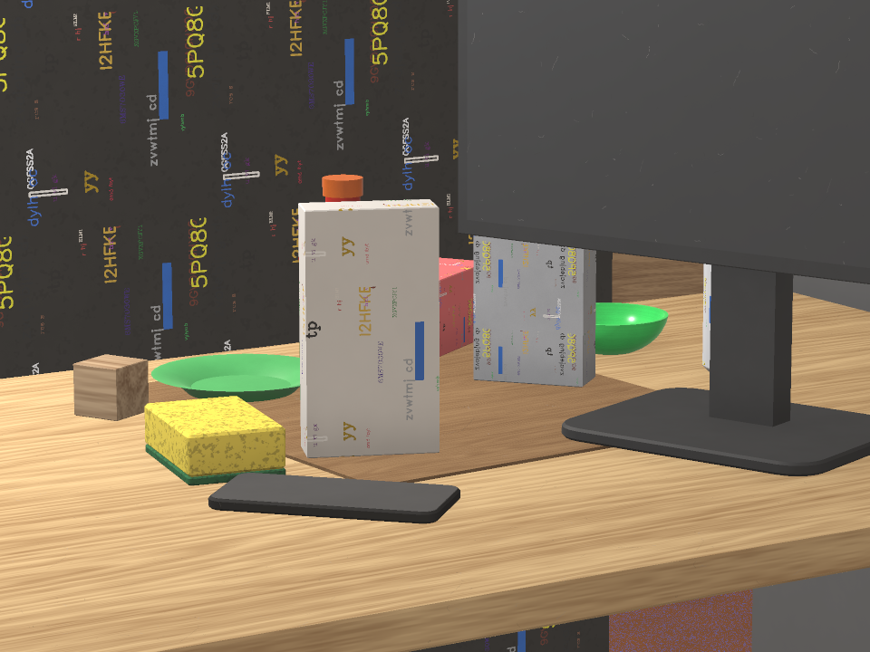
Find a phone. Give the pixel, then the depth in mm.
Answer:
(335, 498), 2132 mm

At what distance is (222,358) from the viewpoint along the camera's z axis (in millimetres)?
2544

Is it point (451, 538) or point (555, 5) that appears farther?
point (555, 5)

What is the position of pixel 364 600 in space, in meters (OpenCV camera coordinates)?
(-0.043, 0.167, 1.921)

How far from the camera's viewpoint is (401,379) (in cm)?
226.7

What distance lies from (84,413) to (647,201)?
0.46 metres

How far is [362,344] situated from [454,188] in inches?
32.73

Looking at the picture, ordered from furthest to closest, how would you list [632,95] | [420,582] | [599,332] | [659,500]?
[599,332], [632,95], [659,500], [420,582]

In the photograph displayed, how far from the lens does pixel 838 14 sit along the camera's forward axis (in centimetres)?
221.9

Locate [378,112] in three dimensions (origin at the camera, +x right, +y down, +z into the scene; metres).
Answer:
(-0.054, -0.203, 3.013)

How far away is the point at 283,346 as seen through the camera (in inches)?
105.05

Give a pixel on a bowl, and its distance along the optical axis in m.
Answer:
[626,327], 2.600 m

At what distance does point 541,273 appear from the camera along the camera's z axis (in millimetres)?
2489

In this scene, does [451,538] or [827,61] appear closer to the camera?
[451,538]

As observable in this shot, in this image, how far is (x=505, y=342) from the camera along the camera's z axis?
2509 millimetres

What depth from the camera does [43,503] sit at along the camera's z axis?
215.2 cm

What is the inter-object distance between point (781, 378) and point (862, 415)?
3.07 inches

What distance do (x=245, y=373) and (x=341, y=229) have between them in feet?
1.05

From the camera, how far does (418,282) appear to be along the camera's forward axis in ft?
7.40
